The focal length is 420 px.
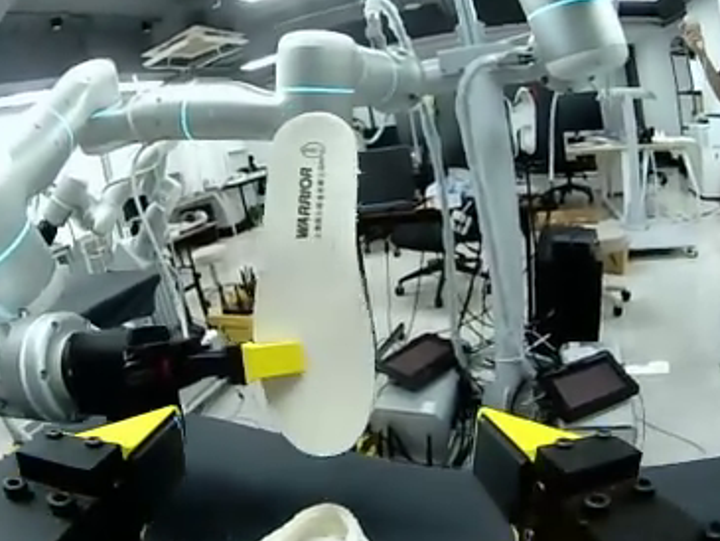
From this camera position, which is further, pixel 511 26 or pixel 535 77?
pixel 511 26

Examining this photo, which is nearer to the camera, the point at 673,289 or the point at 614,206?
the point at 673,289

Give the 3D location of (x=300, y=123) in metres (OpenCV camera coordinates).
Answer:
(-0.044, -0.111, 0.300)

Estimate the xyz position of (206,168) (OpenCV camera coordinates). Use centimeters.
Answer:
(-236.1, -157.8, 600.4)

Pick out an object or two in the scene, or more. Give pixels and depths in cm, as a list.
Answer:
- insole (310, 299): 28.5 cm

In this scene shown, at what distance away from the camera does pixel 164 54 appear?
164.36 inches

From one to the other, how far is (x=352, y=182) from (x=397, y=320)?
2.22 m

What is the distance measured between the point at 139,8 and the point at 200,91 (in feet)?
16.09

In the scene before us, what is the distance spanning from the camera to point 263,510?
352 millimetres

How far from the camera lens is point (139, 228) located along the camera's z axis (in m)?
1.85

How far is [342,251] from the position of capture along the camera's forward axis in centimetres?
28.5

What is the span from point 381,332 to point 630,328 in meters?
1.39

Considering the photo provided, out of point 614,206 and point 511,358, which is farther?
point 614,206

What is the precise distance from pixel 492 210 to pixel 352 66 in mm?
501

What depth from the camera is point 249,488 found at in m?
0.38

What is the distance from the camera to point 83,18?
341.9cm

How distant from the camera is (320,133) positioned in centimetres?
29.8

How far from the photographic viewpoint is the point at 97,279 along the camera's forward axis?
4.861 ft
